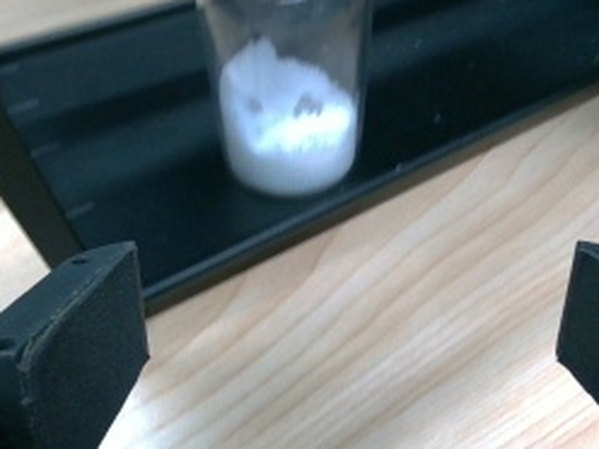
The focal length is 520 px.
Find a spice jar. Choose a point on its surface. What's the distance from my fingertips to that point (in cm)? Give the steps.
Where the fingertips would meet: pixel (359, 298), depth ≈ 11.2 cm
Spice jar: pixel (283, 25), depth ≈ 15.9 cm
Ahead = object depth - fingertip depth = 15.9 - 11.2 = 4.7 cm
Right of the fingertips ≈ -1.8 cm
Down from the fingertips ≈ -8.0 cm
Distance = √(ahead² + right² + down²) = √(4.7² + (-1.8)² + (-8.0)²) = 9.5 cm
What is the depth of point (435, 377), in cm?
18.2
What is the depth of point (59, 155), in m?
0.23
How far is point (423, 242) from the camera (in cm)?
21.9
